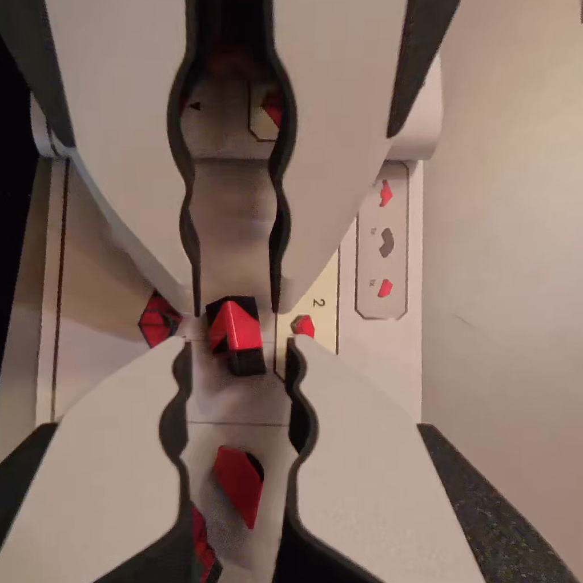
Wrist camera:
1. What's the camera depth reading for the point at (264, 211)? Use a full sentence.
The point at (264, 211) appears at a camera distance of 6.4 in.
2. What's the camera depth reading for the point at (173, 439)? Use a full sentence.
The point at (173, 439) appears at a camera distance of 3.7 in.
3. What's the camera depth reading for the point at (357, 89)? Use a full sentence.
The point at (357, 89) appears at a camera distance of 4.3 in.
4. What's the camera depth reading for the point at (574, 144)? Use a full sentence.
The point at (574, 144) appears at a camera distance of 7.0 in.
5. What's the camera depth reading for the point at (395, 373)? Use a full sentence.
The point at (395, 373) appears at a camera distance of 6.0 in.
